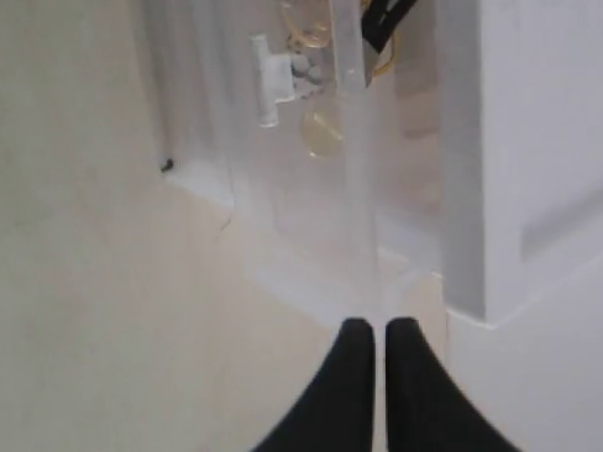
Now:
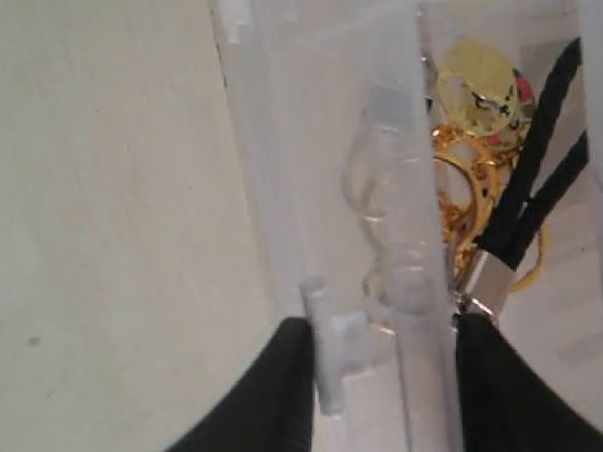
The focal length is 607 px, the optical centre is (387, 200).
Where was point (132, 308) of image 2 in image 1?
[28, 116]
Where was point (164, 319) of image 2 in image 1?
[58, 129]
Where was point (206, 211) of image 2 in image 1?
[95, 34]
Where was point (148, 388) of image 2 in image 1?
[45, 190]
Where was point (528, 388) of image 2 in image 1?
on the gripper
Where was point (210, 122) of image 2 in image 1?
out of view
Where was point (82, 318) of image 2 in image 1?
out of view
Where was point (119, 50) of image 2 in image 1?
out of view
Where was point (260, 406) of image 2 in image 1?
on the gripper
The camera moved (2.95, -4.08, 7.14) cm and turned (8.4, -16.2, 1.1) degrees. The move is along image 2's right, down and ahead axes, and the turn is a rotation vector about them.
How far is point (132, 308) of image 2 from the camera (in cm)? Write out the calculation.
Same point in image 1: (28, 116)
Lens distortion: small
Without the rotation = (28, 116) rotated by (-8.4, 16.2, -1.1) degrees = (233, 215)
Disparity in x = 233 - 132 = 101 px
Pixels from centre = 233 - 387 = -154 px
Depth = (focal length * move right - pixels from centre * move ahead) / disparity = (607 * 2.95 - (-154) * 7.14) / 101 = (1790.65 - (-1099.56)) / 101 = 2890.21 / 101 = 28.6 cm
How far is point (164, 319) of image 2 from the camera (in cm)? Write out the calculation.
Same point in image 1: (58, 129)
Lens distortion: small
Without the rotation = (58, 129) rotated by (-8.4, 16.2, -1.1) degrees = (256, 226)
Disparity in y = 226 - 319 = -93 px
Pixels from centre = 226 - 200 = 26 px
Depth = (focal length * move down - pixels from centre * move ahead) / disparity = (607 * (-4.08) - 26 * 7.14) / (-93) = (-2476.56 - 185.64) / (-93) = -2662.2 / (-93) = 28.6 cm
